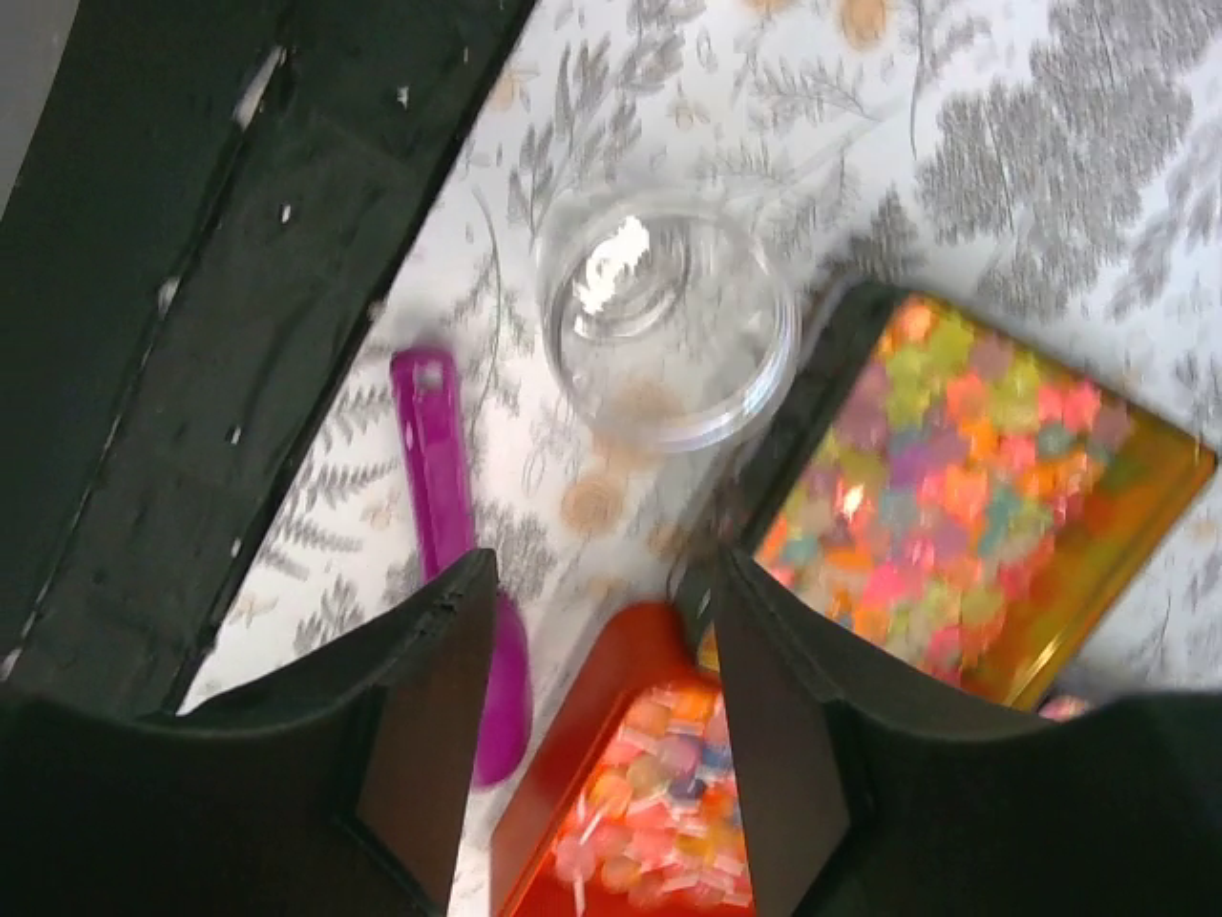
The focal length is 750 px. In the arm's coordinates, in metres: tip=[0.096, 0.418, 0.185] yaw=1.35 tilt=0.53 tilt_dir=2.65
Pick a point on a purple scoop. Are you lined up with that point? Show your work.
Purple scoop: at (422, 371)
Spot straight below the gripper: (545, 366)
Offset right in the image ≈ -0.047 m
Offset up in the image ≈ 0.005 m
Image right, in the arm's axes = (cos(yaw), sin(yaw)) = (cos(1.35), sin(1.35)) = (0.219, 0.976)
Image up, in the arm's axes = (-sin(yaw), cos(yaw)) = (-0.976, 0.219)
Move = offset right · image right + offset up · image up = -0.047 · (0.219, 0.976) + 0.005 · (-0.976, 0.219) = (-0.015, -0.045) m
Target = tip + move = (0.096, 0.418) + (-0.015, -0.045) = (0.081, 0.373) m
Length of the move = √((-0.015)² + (-0.045)²) = 0.047 m
Lined up (within 0.02 m)? 0.047 ≥ 0.02, so no
